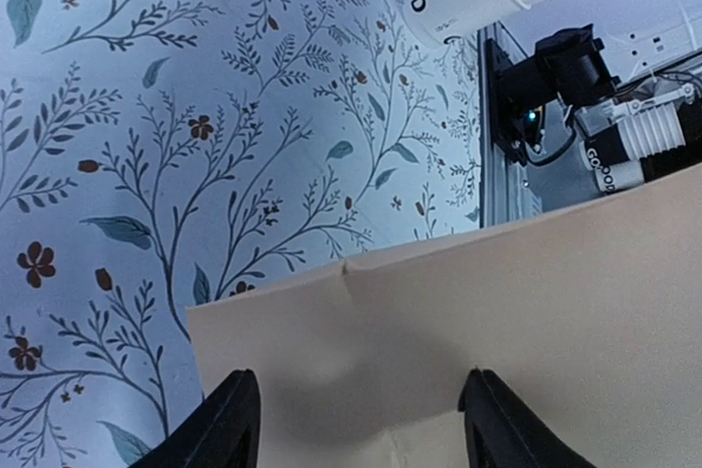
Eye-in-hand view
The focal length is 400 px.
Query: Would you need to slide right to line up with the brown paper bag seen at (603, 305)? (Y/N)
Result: Y
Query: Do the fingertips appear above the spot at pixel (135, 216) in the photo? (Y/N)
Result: N
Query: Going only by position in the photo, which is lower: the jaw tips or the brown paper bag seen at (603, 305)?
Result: the jaw tips
